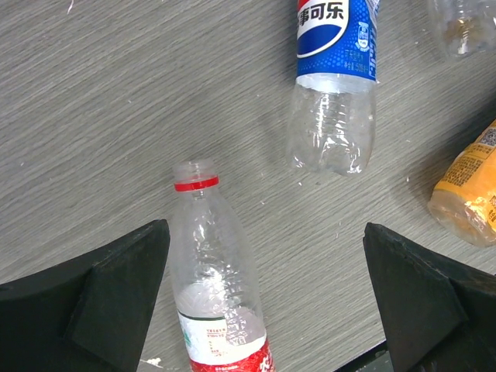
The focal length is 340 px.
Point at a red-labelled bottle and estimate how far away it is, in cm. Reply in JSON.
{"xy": [210, 255], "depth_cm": 22.4}
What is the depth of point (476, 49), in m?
0.279
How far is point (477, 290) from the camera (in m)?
0.071
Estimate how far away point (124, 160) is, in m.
0.257
